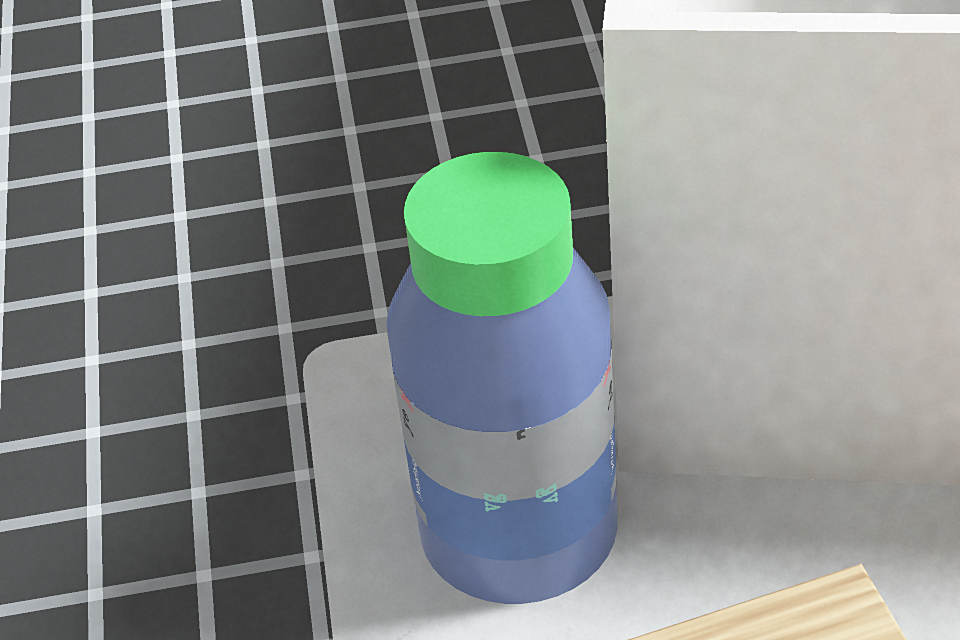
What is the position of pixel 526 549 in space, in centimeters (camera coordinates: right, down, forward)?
(0.9, 4.6, 37.6)

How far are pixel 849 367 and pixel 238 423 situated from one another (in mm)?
141

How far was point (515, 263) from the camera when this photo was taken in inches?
12.93

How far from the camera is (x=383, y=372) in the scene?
43.7cm

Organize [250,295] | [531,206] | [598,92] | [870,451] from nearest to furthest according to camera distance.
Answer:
[531,206], [870,451], [250,295], [598,92]

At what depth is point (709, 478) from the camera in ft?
1.339

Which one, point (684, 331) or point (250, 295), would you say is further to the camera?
point (250, 295)

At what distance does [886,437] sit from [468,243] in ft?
0.372

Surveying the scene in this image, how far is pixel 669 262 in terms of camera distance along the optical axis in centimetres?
36.4

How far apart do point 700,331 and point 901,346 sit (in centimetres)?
4.0

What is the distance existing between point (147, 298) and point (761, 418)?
159mm

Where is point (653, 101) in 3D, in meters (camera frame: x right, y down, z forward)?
(0.031, -0.039, 0.336)

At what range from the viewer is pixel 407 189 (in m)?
0.484

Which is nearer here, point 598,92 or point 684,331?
point 684,331

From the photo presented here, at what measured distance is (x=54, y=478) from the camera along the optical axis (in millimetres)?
425

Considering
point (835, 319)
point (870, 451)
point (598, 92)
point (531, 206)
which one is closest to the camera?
point (531, 206)

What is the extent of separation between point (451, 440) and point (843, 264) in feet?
0.269

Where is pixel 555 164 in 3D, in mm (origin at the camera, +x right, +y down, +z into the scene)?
(20, -40, 486)

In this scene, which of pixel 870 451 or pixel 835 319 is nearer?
pixel 835 319

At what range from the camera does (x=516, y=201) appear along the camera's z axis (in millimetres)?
338

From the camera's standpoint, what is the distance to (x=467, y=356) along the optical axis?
1.119 ft

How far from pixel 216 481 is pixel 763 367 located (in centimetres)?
12.6

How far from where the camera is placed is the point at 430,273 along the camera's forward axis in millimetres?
335
